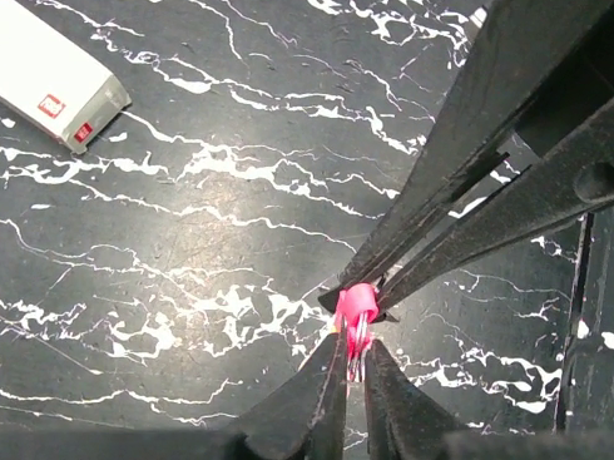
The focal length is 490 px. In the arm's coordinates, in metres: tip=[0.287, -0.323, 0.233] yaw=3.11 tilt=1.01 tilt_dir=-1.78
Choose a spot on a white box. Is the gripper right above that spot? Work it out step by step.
White box: at (23, 62)
Spot straight below the gripper: (351, 347)
Error right in the picture ≈ -0.163 m
Error up in the picture ≈ 0.168 m
Picture right, in the arm's axes = (cos(yaw), sin(yaw)) = (cos(3.11), sin(3.11)) = (-1.000, 0.032)
Picture up, in the arm's axes = (-sin(yaw), cos(yaw)) = (-0.032, -1.000)
Move = error right * picture right + error up * picture up = -0.163 * (-1.000, 0.032) + 0.168 * (-0.032, -1.000) = (0.158, -0.173) m
New position = tip + move = (0.287, -0.323) + (0.158, -0.173) = (0.445, -0.496) m
Distance to move = sqrt(0.158^2 + (-0.173)^2) = 0.234 m
Lined up (within 0.02 m)? 0.234 >= 0.02, so no
